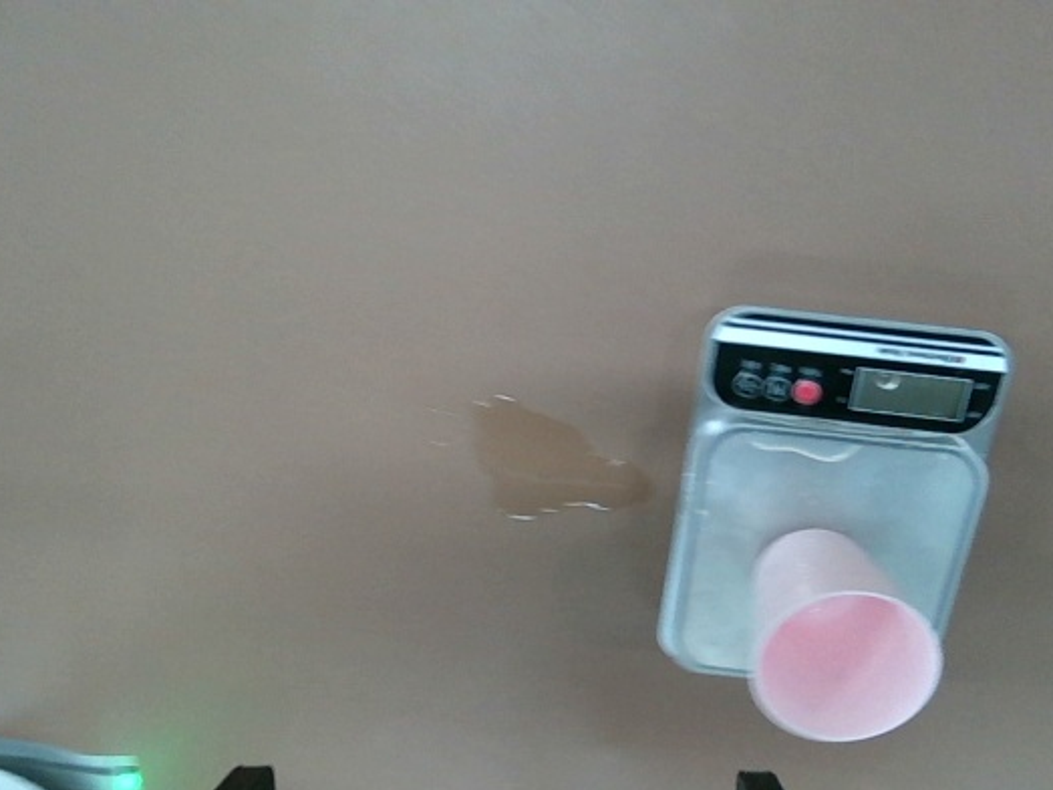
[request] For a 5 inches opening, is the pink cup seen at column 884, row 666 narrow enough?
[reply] Yep
